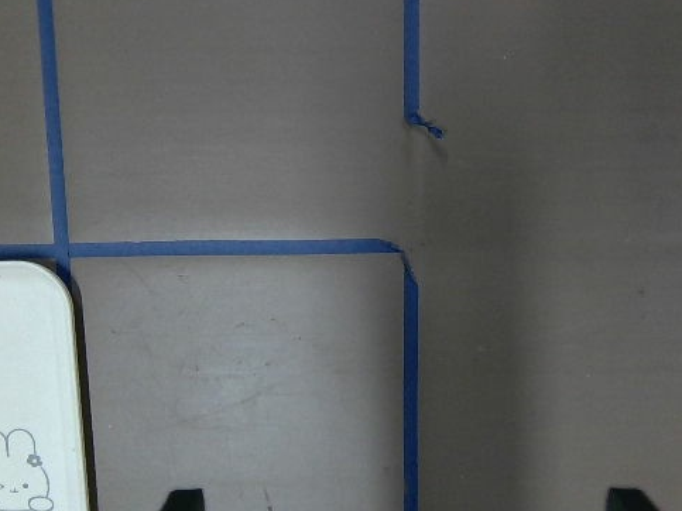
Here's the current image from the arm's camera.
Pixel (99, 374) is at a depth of 18.1 inches.
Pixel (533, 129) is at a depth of 17.0 inches.
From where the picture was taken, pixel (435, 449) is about 18.1 inches away.
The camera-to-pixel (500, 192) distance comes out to 17.2 inches.
